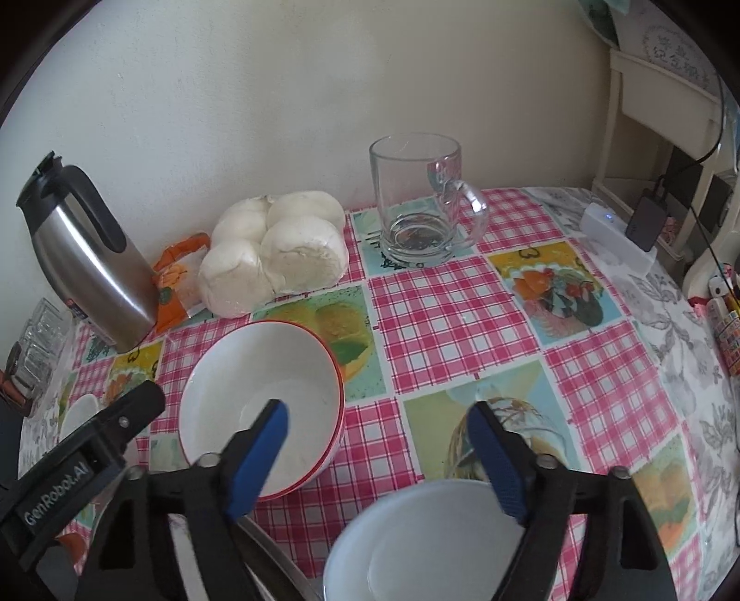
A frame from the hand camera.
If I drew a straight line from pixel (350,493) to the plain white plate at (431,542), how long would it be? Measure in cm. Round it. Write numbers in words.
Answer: seven centimetres
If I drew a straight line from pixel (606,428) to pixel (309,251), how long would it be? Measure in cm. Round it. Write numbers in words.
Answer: twenty-eight centimetres
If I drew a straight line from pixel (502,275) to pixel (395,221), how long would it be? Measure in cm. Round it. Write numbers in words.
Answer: twelve centimetres
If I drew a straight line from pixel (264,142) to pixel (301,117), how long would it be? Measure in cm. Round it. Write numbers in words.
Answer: six centimetres
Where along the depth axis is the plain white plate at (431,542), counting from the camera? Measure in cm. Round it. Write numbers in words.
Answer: twelve centimetres
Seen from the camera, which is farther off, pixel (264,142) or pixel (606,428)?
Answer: pixel (264,142)
